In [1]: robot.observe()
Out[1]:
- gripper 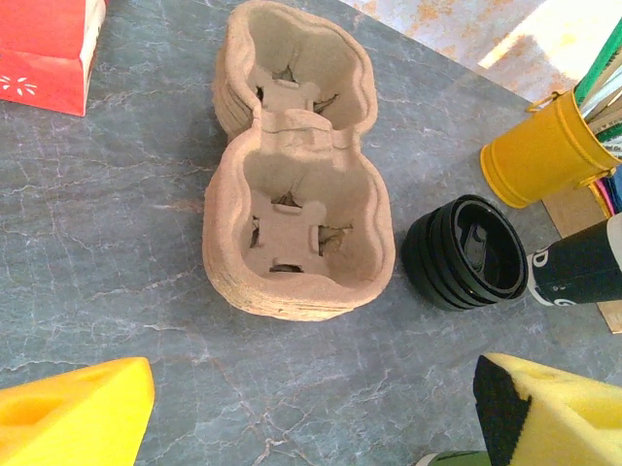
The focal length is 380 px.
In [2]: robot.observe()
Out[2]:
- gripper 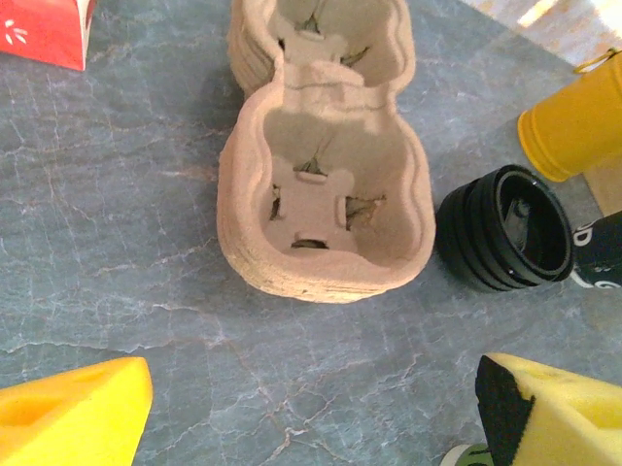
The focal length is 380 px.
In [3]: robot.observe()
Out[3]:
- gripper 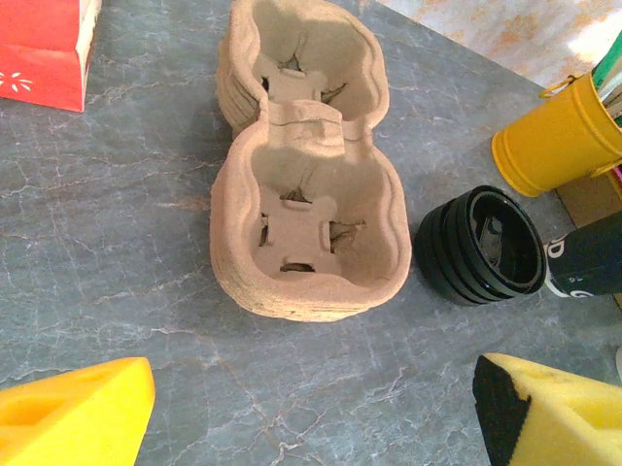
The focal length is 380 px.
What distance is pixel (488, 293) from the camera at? ~283 millimetres
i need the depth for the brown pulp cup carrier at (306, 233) ~241 millimetres
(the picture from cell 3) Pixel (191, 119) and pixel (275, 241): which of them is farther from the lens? pixel (191, 119)
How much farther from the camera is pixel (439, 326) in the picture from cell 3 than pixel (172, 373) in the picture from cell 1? 95 millimetres
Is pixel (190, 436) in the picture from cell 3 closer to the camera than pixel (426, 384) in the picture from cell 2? yes
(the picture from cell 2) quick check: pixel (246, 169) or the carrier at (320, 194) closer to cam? pixel (246, 169)
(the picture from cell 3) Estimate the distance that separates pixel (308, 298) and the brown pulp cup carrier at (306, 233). ~67 millimetres
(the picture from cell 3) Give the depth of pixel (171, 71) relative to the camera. ~284 millimetres
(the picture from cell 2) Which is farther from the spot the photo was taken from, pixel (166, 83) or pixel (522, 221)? pixel (522, 221)
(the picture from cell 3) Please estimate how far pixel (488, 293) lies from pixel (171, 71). ~289 millimetres
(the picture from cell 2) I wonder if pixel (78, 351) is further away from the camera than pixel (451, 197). no
